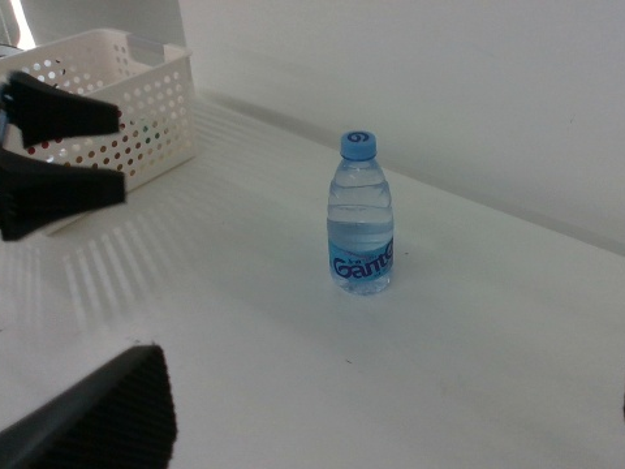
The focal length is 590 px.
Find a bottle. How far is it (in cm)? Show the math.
Position in the image: (360, 215)
Endpoints: (327, 212), (392, 212)
Apparent span = 392 - 327 = 65 px
True span ≈ 6.2 cm
Distance = focal length · true span / apparent span = 590 · 6.2 / 65 = 56.3 cm
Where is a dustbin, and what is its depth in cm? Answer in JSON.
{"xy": [119, 91], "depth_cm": 68.9}
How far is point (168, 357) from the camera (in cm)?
53.1
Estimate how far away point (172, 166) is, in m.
0.799
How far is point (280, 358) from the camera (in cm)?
53.2
